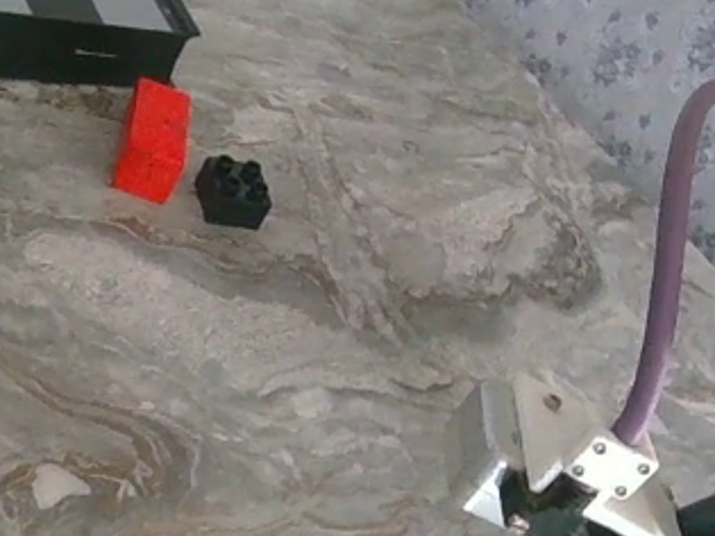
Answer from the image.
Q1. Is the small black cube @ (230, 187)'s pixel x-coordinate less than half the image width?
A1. Yes.

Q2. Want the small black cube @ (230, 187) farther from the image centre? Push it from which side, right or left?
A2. Right.

